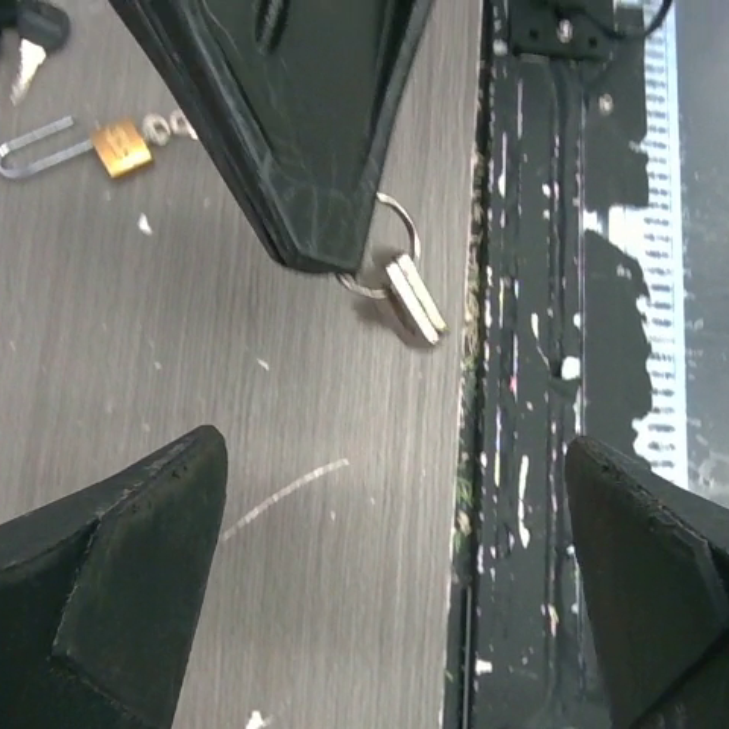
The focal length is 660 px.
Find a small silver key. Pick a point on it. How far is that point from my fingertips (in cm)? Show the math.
Where the fingertips would meet: at (391, 447), depth ≈ 14.9 cm
Small silver key: at (409, 292), depth ≈ 39.0 cm
Ahead = object depth - fingertip depth = 39.0 - 14.9 = 24.1 cm
Right of the fingertips ≈ 0.7 cm
Down from the fingertips ≈ -6.3 cm
Distance = √(ahead² + right² + down²) = √(24.1² + 0.7² + (-6.3)²) = 24.9 cm
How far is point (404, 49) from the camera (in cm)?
11.2
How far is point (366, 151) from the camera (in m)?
0.110
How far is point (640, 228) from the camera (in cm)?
41.8
